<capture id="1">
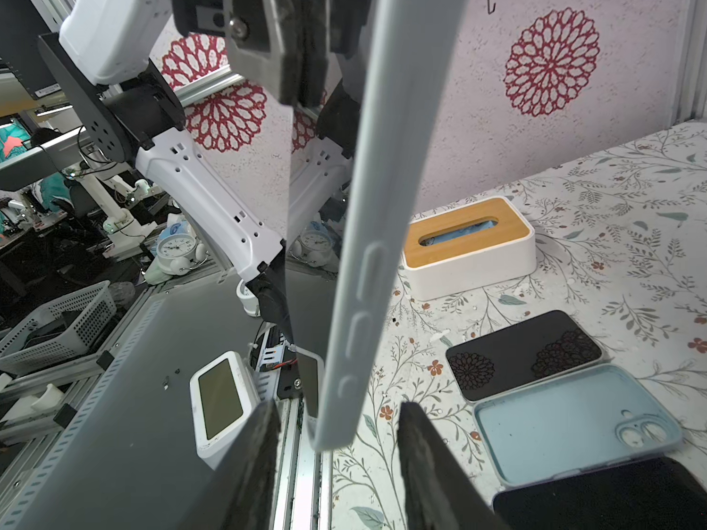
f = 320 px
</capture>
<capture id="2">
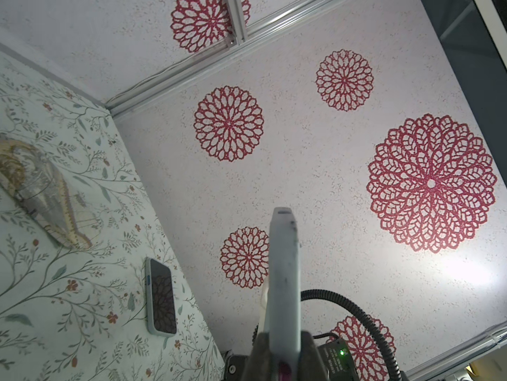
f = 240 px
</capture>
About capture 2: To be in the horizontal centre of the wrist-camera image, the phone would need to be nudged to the right.
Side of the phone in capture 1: right.
